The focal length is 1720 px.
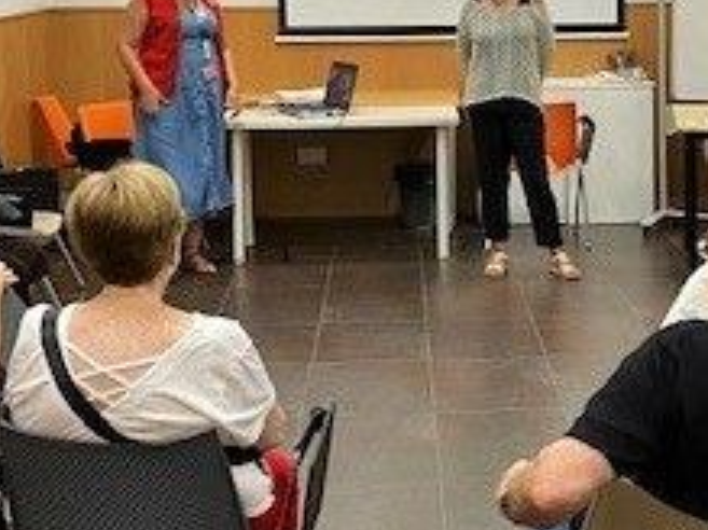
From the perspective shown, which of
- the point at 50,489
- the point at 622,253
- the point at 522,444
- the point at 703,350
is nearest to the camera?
the point at 703,350

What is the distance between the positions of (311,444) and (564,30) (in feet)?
21.1

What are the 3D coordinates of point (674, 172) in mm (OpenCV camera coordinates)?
(1716, -496, 9107)

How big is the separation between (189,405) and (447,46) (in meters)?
6.61

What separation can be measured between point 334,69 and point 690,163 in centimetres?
189

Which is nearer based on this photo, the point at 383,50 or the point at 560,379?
the point at 560,379

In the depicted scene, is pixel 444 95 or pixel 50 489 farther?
pixel 444 95

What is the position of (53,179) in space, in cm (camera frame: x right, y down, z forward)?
(-119, -34, 698)

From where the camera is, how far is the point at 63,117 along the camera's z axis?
859 cm

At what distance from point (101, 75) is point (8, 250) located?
3894 millimetres

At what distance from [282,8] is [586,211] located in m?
1.99

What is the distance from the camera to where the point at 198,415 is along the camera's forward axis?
2.92 metres

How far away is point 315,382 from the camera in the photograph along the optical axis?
19.4 ft

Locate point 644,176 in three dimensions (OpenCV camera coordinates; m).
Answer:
(1.52, -0.47, 8.89)

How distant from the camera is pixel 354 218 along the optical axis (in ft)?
31.2

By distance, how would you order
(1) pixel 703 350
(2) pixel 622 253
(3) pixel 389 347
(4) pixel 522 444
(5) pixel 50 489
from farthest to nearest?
1. (2) pixel 622 253
2. (3) pixel 389 347
3. (4) pixel 522 444
4. (5) pixel 50 489
5. (1) pixel 703 350

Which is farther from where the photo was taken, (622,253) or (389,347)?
(622,253)

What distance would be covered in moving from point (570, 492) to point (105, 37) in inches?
289

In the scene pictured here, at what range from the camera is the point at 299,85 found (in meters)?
9.47

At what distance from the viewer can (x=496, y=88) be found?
24.6ft

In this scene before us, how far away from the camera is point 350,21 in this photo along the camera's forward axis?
9360mm

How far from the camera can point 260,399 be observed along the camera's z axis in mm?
3019

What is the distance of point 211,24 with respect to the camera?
7.80m
